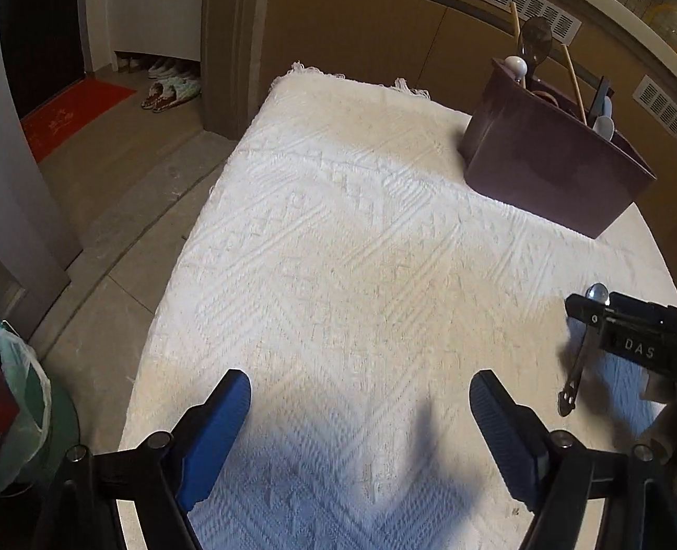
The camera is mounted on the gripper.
Estimate the camera's range to point 164,463. Tell me briefly. That's 6.4 cm.
What's the range from the camera to point 378,362? Tell me briefly. Roughly 16.0 cm.
How far away does point 266,209 sit from the point where this was shot? Tell me briefly. Looks like 20.2 cm.
Tell me how far into the scene point 135,117 sits, measured from the camera. Tell me briefly. About 104.4 cm from the camera.
If I'm looking through this camera, how far away is point 613,261? Tell me briefly. It's roughly 25.7 cm from the lens.
distance camera point 394,506
Tell me briefly. It's about 12.0 cm away.
